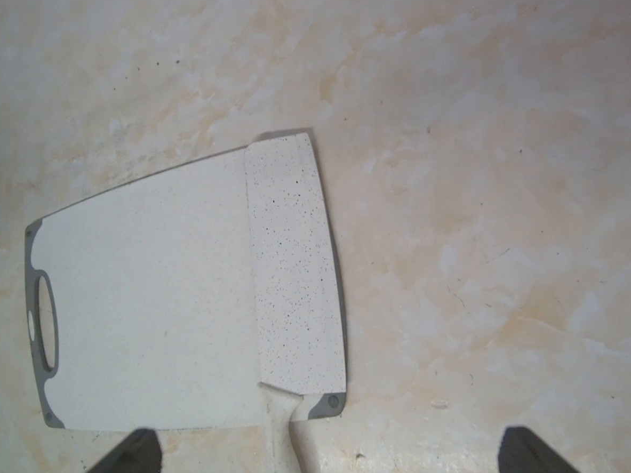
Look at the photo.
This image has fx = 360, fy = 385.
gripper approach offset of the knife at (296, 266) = 16 cm
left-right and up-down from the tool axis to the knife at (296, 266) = 3 cm left and 6 cm down
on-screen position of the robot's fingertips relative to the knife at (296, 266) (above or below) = below
